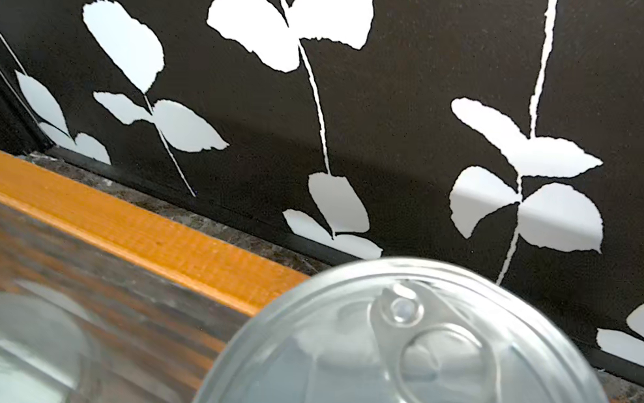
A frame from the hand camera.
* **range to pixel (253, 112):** 48 cm
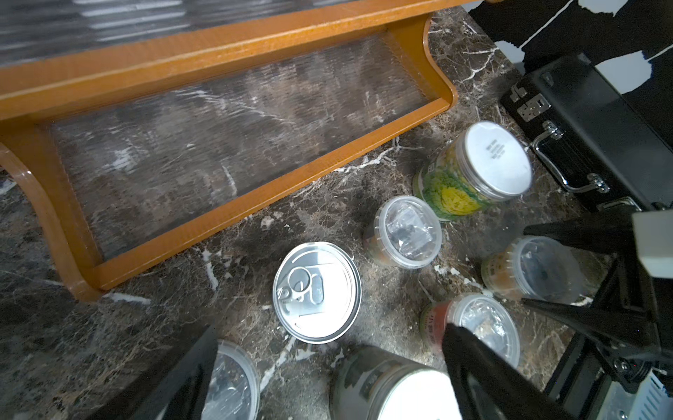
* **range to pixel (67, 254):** 18 cm
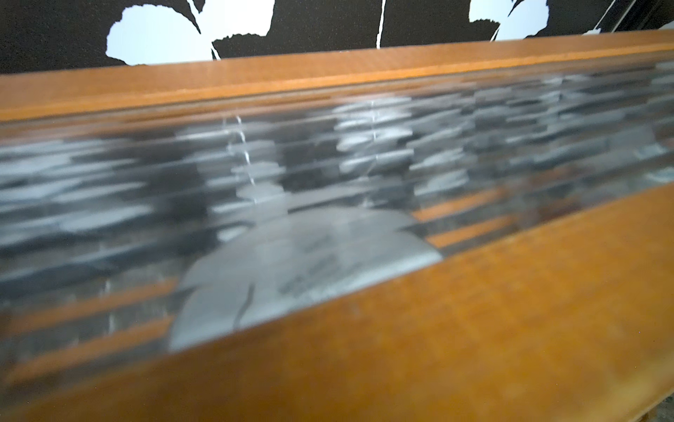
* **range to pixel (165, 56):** 24 cm
